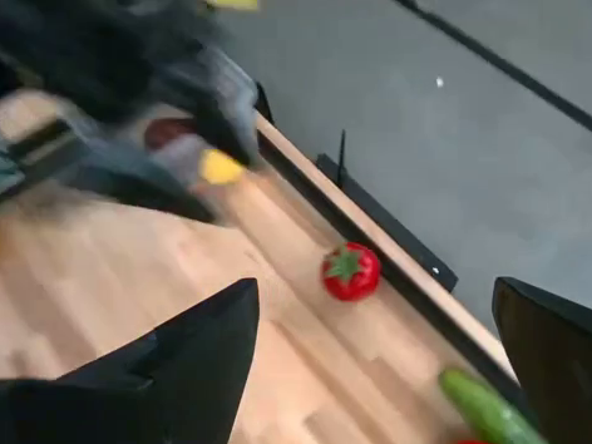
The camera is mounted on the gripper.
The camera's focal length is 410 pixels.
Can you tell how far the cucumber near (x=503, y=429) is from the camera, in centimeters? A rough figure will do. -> 40 cm
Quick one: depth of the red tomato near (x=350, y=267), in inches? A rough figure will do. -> 18 in
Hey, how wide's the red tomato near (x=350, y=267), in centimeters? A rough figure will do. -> 7 cm
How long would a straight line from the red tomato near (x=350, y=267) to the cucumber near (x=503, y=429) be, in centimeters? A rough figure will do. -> 23 cm
